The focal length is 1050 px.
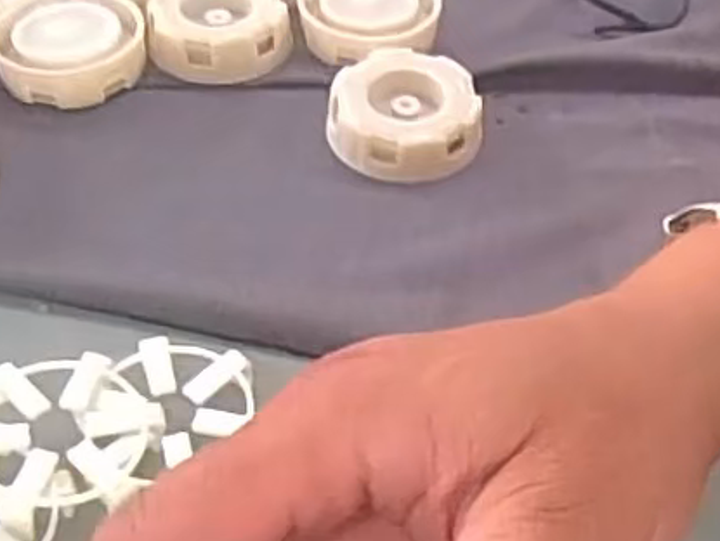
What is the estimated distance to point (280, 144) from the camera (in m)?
0.43

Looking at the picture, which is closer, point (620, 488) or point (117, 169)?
point (620, 488)

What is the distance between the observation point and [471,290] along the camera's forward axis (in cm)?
38.3

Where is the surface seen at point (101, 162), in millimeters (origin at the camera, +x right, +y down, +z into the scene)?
(-102, -43, 417)

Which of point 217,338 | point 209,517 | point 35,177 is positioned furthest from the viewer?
point 35,177

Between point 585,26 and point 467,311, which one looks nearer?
point 467,311

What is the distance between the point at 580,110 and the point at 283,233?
147 millimetres

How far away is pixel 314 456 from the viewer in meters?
0.19

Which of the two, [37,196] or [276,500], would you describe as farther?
[37,196]

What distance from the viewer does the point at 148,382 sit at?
0.34 metres

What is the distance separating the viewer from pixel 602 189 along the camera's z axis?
1.360ft

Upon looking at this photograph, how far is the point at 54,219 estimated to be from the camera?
391mm

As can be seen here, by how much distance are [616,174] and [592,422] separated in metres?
0.24

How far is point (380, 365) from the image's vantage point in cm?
20.0

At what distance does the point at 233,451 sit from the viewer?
0.640 feet

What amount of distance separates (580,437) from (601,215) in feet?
0.74

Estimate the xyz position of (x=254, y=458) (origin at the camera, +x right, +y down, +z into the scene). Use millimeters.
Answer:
(-19, 34, 193)

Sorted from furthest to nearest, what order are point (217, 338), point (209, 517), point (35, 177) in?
point (35, 177)
point (217, 338)
point (209, 517)

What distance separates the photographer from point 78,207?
0.40 meters

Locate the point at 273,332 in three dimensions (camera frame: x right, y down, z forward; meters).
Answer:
(-0.030, 0.021, 0.367)

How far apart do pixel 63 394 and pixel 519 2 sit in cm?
30.0

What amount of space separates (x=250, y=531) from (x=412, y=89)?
10.79 inches

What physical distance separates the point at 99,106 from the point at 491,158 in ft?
0.54
